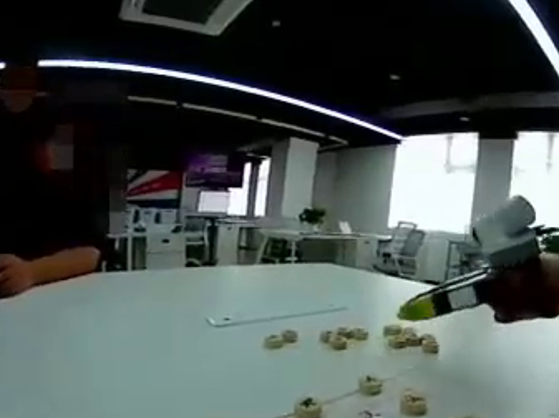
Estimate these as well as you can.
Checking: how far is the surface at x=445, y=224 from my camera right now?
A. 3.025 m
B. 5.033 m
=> B
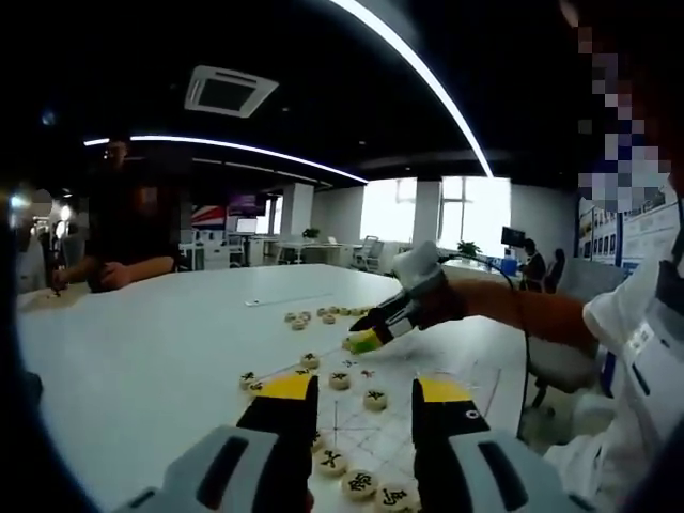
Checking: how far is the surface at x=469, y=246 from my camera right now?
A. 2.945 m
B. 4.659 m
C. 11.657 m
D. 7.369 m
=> A
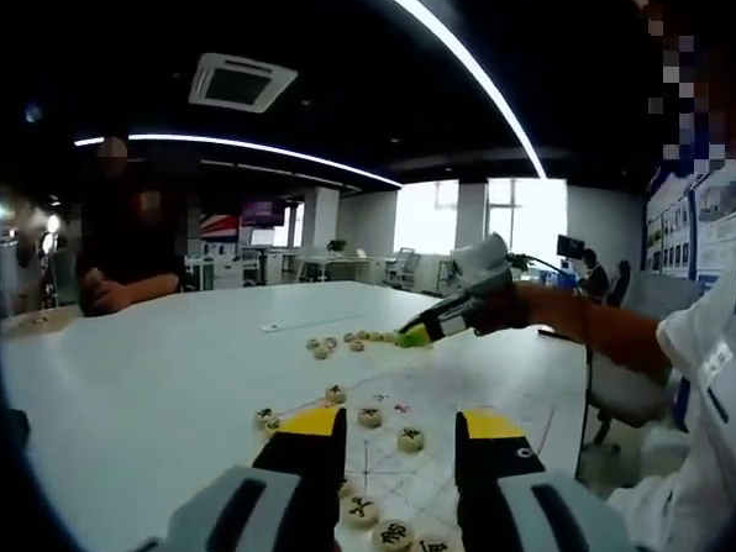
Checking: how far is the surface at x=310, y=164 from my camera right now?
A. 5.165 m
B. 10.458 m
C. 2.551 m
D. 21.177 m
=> A
